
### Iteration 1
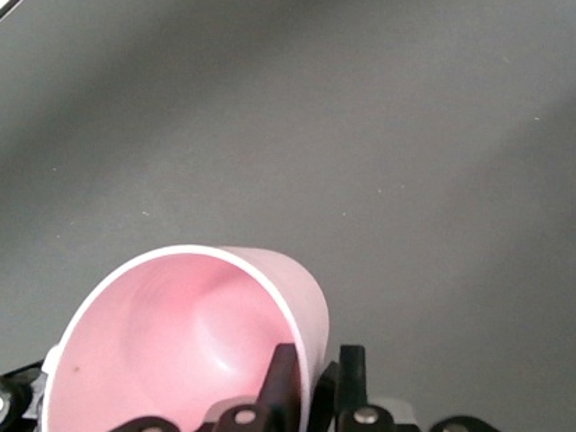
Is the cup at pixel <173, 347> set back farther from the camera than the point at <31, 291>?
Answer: no
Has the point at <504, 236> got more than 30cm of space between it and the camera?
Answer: yes

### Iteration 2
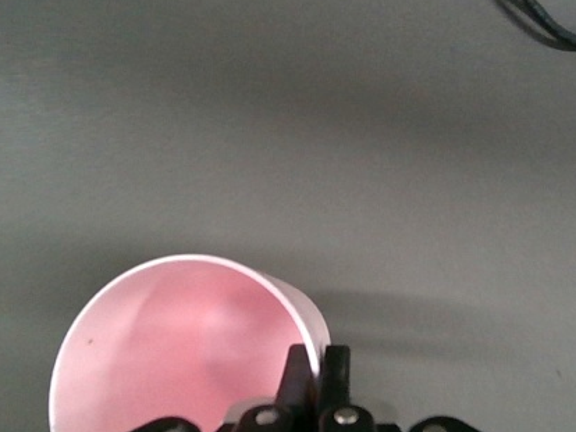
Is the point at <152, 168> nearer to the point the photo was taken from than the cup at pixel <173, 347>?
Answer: no
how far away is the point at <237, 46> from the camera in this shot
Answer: The z-distance from the camera to the point at <237, 46> is 26.2cm.
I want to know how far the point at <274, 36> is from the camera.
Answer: In this image, the depth of the point at <274, 36> is roughly 26.1cm.
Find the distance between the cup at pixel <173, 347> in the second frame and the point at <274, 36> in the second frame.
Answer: As the crow flies, the cup at pixel <173, 347> in the second frame to the point at <274, 36> in the second frame is 15.2cm.
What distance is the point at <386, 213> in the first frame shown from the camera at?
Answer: From the lens, the point at <386, 213> in the first frame shown is about 53.4cm away.
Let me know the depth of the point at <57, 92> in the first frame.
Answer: The distance from the camera to the point at <57, 92> in the first frame comes out to 57.7cm.
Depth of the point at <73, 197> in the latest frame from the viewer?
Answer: The z-distance from the camera to the point at <73, 197> in the latest frame is 26.8cm.
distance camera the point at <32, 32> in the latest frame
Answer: The z-distance from the camera to the point at <32, 32> in the latest frame is 26.6cm.
